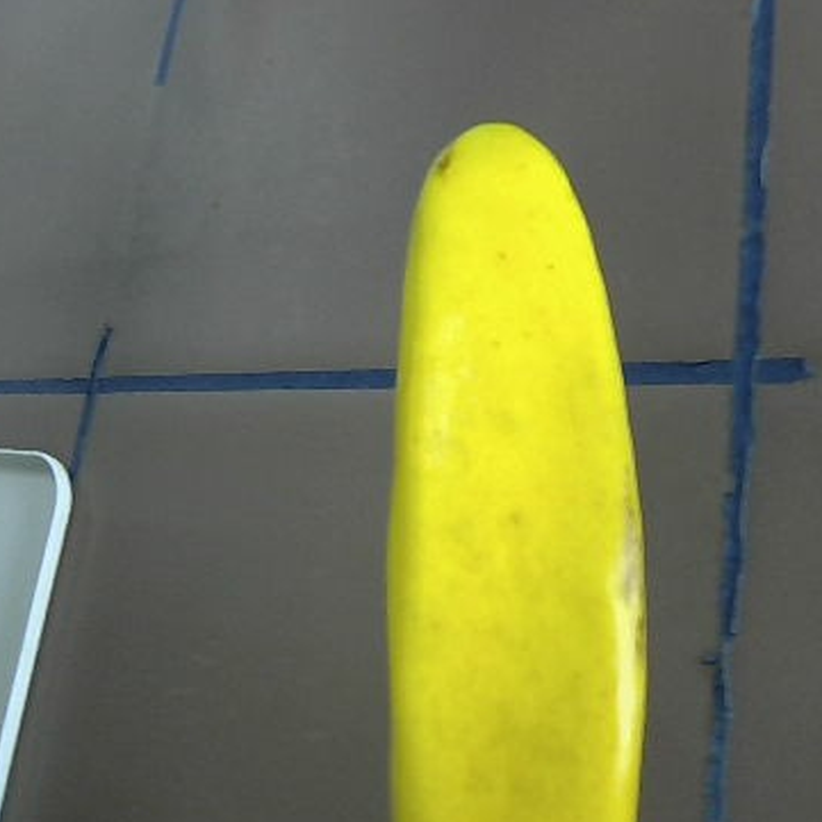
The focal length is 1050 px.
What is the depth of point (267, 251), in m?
0.59
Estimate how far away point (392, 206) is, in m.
0.55
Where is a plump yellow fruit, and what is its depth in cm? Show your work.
Position in the image: (520, 638)
Edges: (392, 523), (640, 523)
Size in the image = 640 - 392 = 248 px
True size ~ 2.9 cm
Distance from the camera = focal length * true size / size in the image = 1050 * 2.9 / 248 = 12.3 cm
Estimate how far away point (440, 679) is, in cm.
11.5
